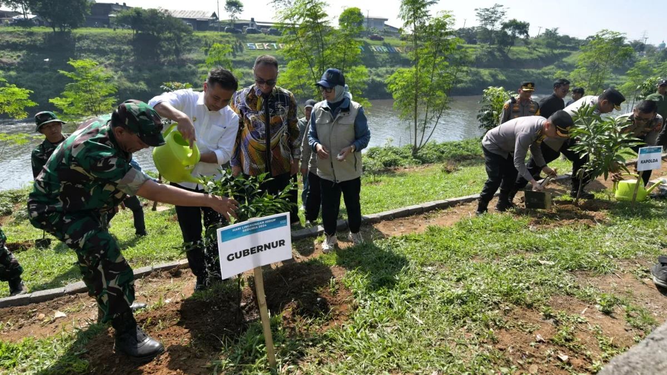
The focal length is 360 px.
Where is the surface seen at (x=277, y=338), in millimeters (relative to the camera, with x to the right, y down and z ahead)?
(-379, 1025, 2459)

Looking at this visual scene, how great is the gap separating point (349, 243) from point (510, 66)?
5806 centimetres

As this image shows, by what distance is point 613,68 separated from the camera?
2216cm

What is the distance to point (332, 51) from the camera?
13242 millimetres

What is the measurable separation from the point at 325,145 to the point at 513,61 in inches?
2345

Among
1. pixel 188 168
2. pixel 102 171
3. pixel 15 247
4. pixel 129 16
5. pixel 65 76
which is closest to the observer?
pixel 102 171

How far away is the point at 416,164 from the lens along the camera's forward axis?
12.5 meters

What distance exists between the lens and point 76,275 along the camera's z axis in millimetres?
4012

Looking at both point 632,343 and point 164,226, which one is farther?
point 164,226

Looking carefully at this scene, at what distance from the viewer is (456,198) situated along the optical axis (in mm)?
5852

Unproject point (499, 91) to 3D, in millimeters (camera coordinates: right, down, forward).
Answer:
(5427, -3135, 11828)

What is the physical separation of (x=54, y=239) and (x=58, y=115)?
10.4 m

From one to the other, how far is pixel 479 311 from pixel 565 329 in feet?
1.78

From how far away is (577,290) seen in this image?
113 inches

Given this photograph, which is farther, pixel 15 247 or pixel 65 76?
pixel 65 76

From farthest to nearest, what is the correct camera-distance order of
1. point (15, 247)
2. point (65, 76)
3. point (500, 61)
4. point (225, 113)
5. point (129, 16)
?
1. point (500, 61)
2. point (129, 16)
3. point (65, 76)
4. point (15, 247)
5. point (225, 113)

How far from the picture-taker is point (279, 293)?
304 centimetres

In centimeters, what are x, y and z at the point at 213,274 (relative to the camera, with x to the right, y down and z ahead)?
(-108, 78, 327)

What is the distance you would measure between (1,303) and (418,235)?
4104mm

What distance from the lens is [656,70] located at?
22.6m

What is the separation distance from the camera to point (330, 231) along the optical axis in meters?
4.05

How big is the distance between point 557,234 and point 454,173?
5.29 meters

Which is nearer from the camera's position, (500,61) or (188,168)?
(188,168)
